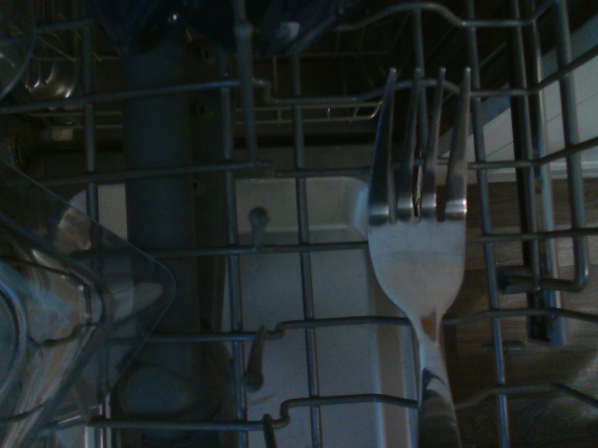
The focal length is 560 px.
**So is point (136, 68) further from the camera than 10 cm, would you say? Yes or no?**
yes

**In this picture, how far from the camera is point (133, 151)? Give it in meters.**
0.226 m

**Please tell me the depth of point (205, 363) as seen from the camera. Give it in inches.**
9.0 in

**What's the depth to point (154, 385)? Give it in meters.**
0.216 m

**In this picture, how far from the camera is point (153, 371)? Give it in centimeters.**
21.6 cm

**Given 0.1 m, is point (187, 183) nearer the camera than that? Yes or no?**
no

